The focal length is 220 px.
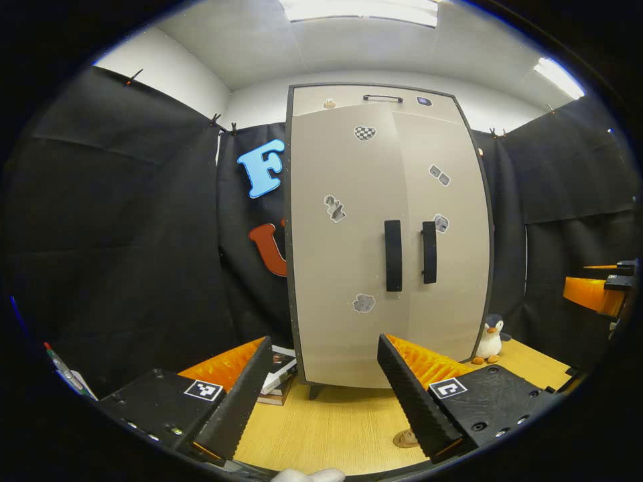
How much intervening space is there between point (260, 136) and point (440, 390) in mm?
1273

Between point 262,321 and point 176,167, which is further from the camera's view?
point 262,321

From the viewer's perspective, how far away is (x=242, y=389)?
73mm

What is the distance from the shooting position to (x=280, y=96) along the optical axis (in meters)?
1.303

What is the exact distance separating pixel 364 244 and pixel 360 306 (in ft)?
0.469

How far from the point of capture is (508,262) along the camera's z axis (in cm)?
87.8

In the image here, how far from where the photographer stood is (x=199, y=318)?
79.6cm

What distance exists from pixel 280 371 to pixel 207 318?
0.461m

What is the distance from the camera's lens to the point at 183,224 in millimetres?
774

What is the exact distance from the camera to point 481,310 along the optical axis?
0.423 meters

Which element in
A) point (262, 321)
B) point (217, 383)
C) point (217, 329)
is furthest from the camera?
point (262, 321)

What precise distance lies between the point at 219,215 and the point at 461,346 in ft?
3.836

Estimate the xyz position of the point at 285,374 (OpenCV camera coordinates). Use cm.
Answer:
(-13.0, 52.4, 61.2)

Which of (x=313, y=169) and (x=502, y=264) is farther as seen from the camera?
(x=502, y=264)

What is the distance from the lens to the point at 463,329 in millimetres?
427

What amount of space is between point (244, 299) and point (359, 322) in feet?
2.787

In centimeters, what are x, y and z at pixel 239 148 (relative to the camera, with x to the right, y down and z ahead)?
(-45.6, -58.0, 103.5)

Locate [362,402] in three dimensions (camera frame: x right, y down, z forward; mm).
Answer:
(116, 558, 472)

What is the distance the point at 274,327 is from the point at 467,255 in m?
1.058

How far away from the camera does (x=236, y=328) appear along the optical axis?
109.9 centimetres

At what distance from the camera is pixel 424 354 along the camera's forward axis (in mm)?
99

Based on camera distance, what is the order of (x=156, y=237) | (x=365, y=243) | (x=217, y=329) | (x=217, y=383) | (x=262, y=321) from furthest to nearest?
1. (x=262, y=321)
2. (x=217, y=329)
3. (x=156, y=237)
4. (x=365, y=243)
5. (x=217, y=383)

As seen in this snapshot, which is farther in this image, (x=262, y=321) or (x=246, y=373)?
(x=262, y=321)
